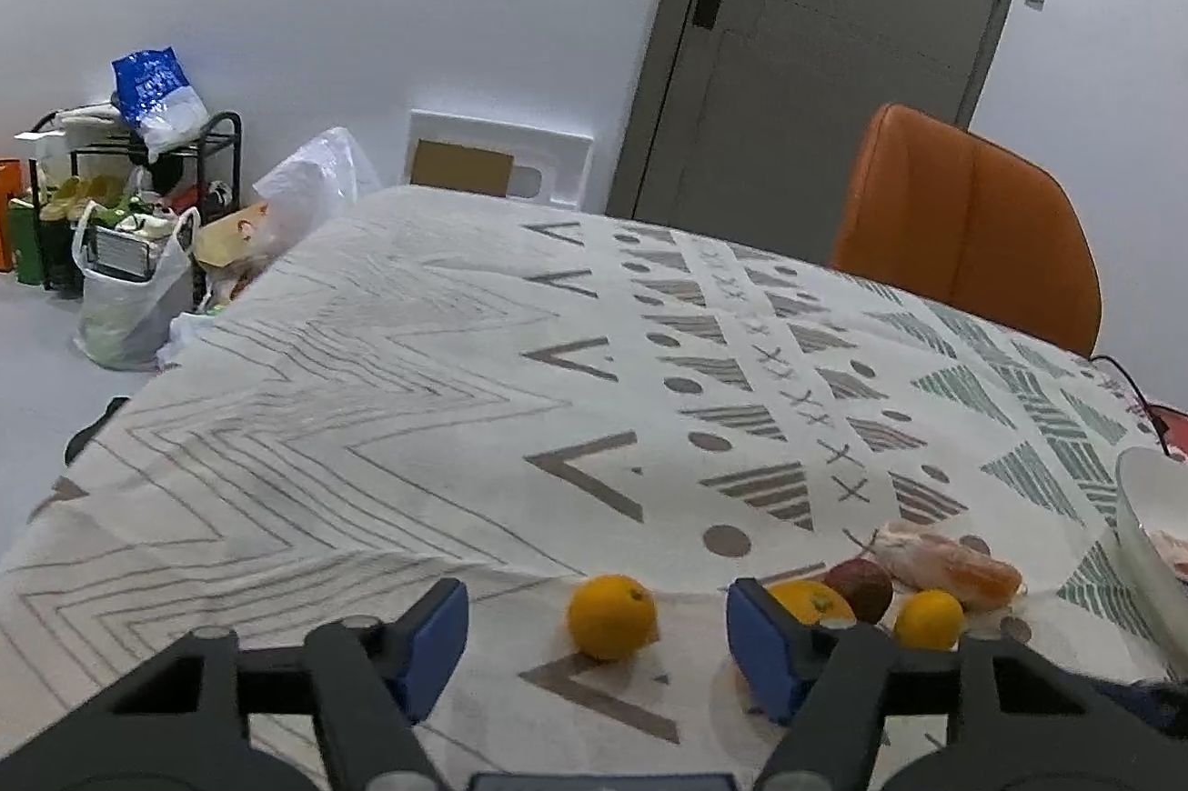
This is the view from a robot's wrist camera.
Determine the physical width of the small smooth yellow fruit at pixel (609, 614). Report lengths in m. Tell me briefly.
Answer:
I'd put it at 0.025 metres.
Between the small smooth yellow fruit at pixel (609, 614) and the white plate, which is at greater depth? Tell me briefly.
Answer:
The white plate is further away.
The small smooth yellow fruit at pixel (609, 614) is how far from the white plate at pixel (1161, 495), in m? Tell me briefly.
Answer:
Roughly 0.373 metres.
